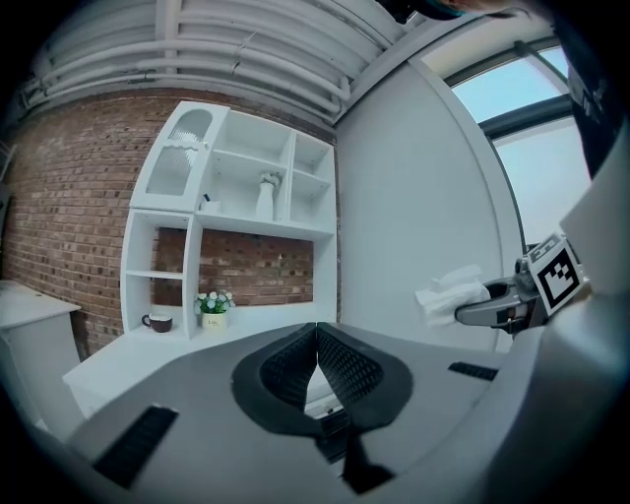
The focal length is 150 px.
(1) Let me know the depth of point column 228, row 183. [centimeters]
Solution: roughly 77.0cm
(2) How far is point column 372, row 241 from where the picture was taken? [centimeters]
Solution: roughly 98.4cm
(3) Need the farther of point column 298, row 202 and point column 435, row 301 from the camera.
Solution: point column 298, row 202
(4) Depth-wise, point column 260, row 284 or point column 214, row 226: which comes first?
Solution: point column 214, row 226
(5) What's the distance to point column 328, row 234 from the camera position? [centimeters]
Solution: roughly 83.4cm
